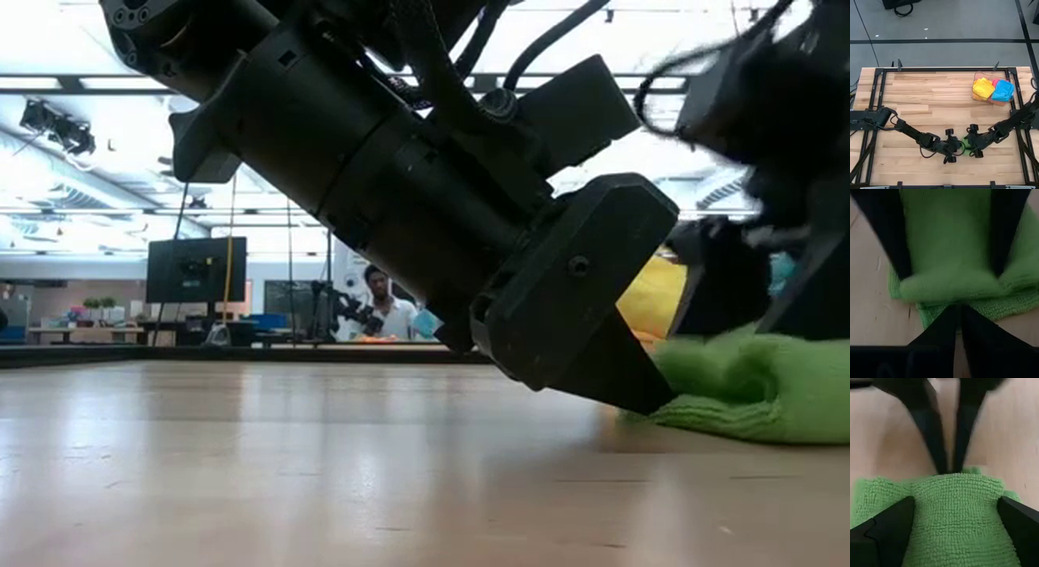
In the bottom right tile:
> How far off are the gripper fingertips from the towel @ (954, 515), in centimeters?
1.1
